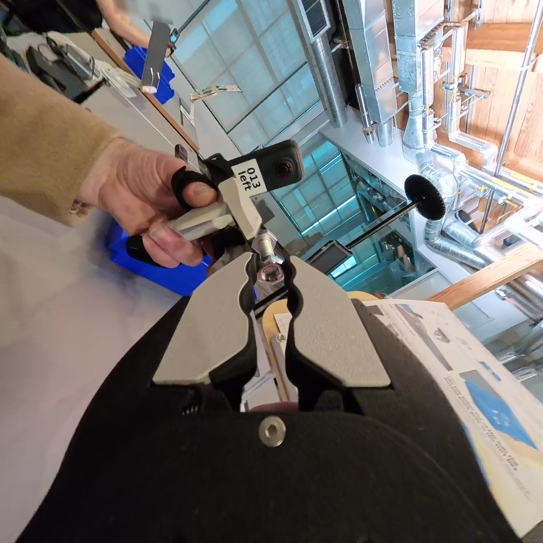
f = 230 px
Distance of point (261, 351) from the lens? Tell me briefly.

It's roughly 0.621 m from the lens.

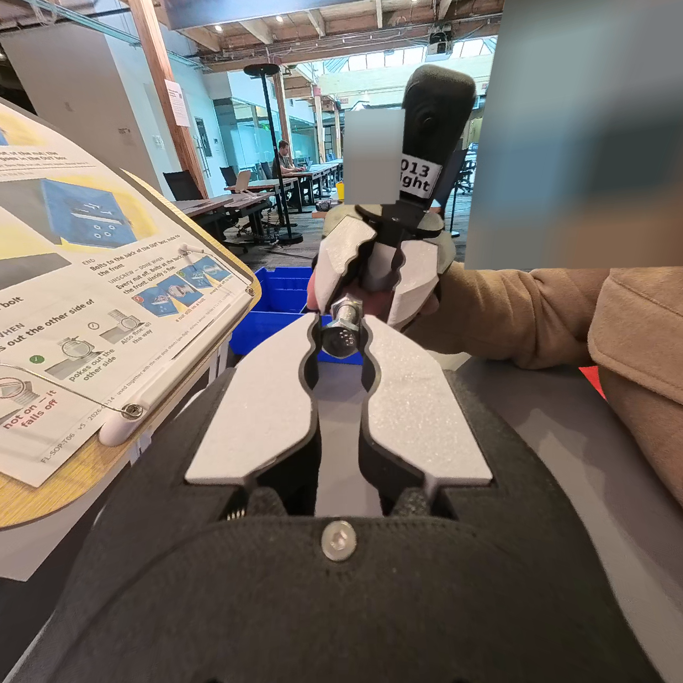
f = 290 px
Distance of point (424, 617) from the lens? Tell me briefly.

It's roughly 0.041 m from the lens.

